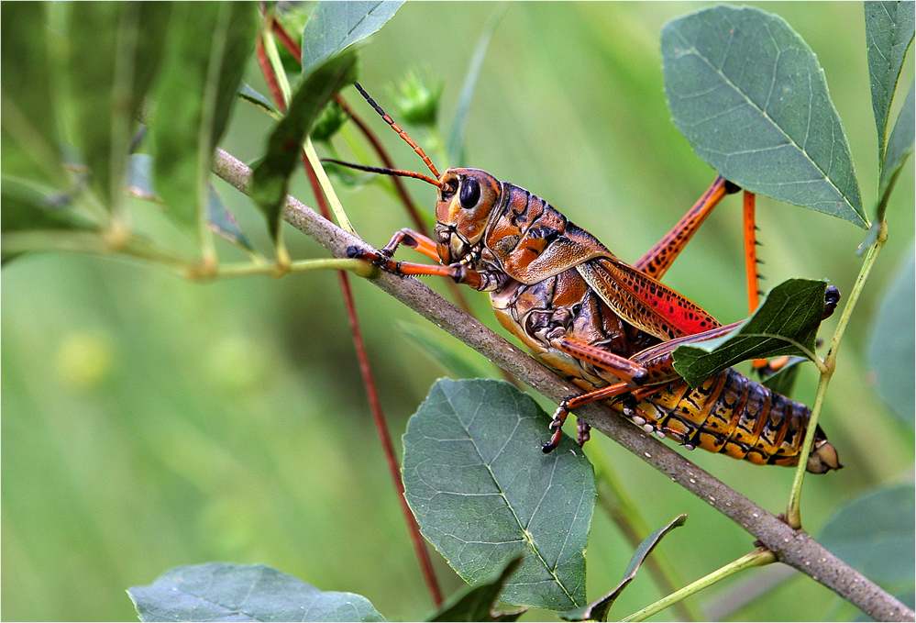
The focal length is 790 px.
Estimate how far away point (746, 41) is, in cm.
8.9
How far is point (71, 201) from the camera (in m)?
0.06
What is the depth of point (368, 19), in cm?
8.2
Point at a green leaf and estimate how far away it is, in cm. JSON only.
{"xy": [499, 491], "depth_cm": 8.3}
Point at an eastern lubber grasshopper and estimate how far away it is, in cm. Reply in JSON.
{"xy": [600, 316], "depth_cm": 11.7}
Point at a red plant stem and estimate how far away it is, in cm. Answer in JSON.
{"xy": [358, 341], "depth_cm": 9.9}
